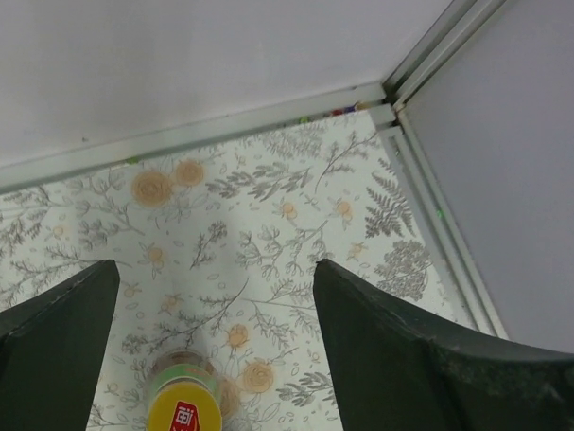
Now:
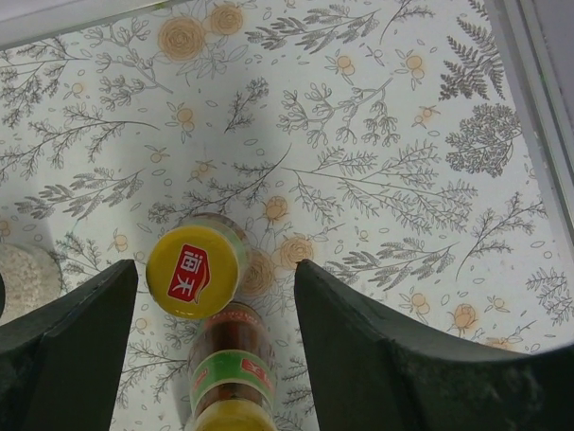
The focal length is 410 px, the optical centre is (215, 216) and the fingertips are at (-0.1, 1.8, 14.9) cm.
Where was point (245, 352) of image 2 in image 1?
out of view
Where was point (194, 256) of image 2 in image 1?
[186, 411]
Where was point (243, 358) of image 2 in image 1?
out of view
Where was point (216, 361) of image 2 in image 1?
out of view
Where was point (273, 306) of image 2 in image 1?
[240, 430]
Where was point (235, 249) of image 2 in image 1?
[211, 389]
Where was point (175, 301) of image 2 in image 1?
out of view
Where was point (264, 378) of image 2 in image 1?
out of view
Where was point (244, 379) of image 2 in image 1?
out of view
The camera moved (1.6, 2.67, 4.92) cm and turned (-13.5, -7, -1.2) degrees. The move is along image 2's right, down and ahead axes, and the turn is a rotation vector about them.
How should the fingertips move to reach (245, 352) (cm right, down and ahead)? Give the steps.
Same point in image 1: out of view, so can't triangulate
Depth ≈ 20.0 cm
Right of the camera = (x - centre x) * depth / focal length = (245 - 215) * 20.0 / 410 = 1.5 cm
Down from the camera = (y - centre y) * depth / focal length = (352 - 216) * 20.0 / 410 = 6.6 cm
From the fingertips = (right, down, depth) - fingertips = (1.5, 6.6, 20.0) - (-0.1, 1.8, 14.9) = (1.6, 4.8, 5.1) cm
Between the fingers? no
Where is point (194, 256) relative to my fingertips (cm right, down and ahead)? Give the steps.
Same point in image 1: (186, 411)
Lens distortion: small
With the camera's turn undone = (186, 411) rotated by (13.5, 7, 1.2) degrees = (234, 302)
Disparity in y = 302 - 256 = 46 px
Pixels from centre = 302 - 216 = 86 px
Depth = (focal length * move down - pixels from centre * move ahead) / disparity = (410 * 2.67 - 86 * 4.92) / 46 = (1094.7 - 423.12) / 46 = 671.58 / 46 = 14.6 cm
Right of the camera = (x - centre x) * depth / focal length = (194 - 215) * 14.6 / 410 = -0.7 cm
Down from the camera = (y - centre y) * depth / focal length = (256 - 216) * 14.6 / 410 = 1.4 cm
From the fingertips = (right, down, depth) - fingertips = (-0.7, 1.4, 14.6) - (-0.1, 1.8, 14.9) = (-0.6, -0.4, -0.3) cm
Between the fingers? yes
